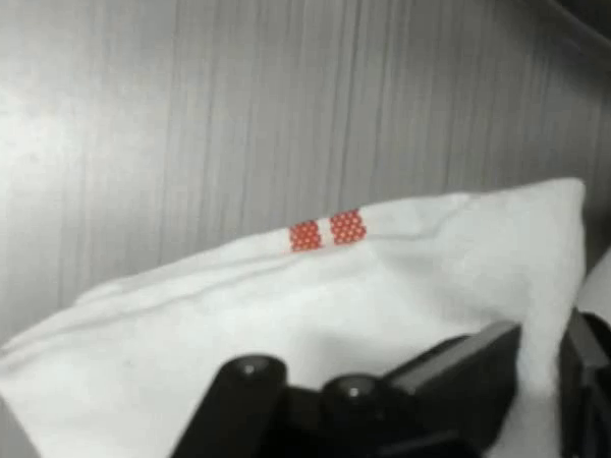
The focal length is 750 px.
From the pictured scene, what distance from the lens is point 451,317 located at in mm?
164

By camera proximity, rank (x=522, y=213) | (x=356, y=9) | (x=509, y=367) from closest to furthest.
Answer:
(x=509, y=367) → (x=522, y=213) → (x=356, y=9)

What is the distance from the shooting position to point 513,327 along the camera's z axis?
0.151 meters

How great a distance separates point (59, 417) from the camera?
0.183 meters

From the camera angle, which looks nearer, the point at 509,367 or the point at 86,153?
the point at 509,367

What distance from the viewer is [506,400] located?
12.0cm

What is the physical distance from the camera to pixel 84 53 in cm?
22.9

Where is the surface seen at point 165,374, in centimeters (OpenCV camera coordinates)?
(-3.3, 3.4, 18.0)

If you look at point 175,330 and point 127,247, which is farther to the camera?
point 127,247

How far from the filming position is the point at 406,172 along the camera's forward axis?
0.229m

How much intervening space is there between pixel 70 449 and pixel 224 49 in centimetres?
12.0

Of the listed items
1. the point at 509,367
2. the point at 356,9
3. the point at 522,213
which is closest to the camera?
the point at 509,367

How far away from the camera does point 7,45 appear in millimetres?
228

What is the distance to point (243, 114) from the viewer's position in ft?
0.751

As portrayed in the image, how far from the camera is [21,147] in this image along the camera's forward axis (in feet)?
0.757

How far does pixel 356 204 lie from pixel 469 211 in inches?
2.44

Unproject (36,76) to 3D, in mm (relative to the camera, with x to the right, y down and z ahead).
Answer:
(-78, -44, 229)

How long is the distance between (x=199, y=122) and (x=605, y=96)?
0.126 metres

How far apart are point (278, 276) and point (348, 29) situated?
0.089 metres

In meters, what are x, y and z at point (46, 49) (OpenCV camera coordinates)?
(-0.074, -0.052, 0.228)

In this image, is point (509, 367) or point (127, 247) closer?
point (509, 367)

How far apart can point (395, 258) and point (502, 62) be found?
9.1 cm
